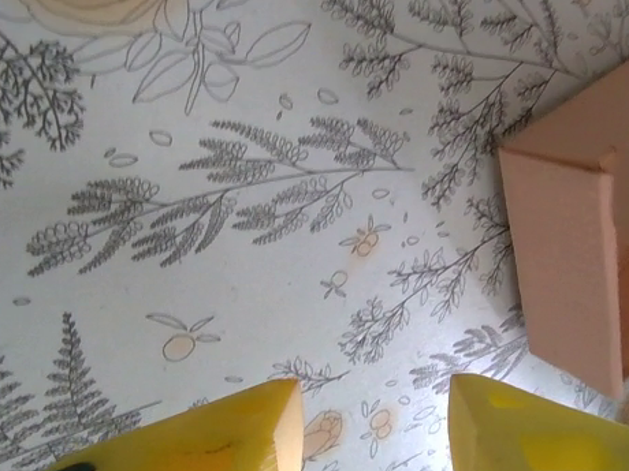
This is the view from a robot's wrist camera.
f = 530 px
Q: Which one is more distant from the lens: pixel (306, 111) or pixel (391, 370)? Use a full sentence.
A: Of pixel (306, 111) and pixel (391, 370), the more remote from the camera is pixel (391, 370).
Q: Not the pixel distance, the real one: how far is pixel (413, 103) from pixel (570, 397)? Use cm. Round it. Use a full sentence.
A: Going straight from pixel (413, 103) to pixel (570, 397) covers 19 cm.
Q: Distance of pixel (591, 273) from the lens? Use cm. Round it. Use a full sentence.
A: The z-distance from the camera to pixel (591, 273) is 17 cm.
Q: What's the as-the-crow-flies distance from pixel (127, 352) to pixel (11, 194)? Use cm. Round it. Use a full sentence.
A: distance from pixel (127, 352) to pixel (11, 194) is roughly 5 cm
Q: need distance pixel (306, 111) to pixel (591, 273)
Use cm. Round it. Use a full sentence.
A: The 3D distance between pixel (306, 111) and pixel (591, 273) comes to 11 cm.
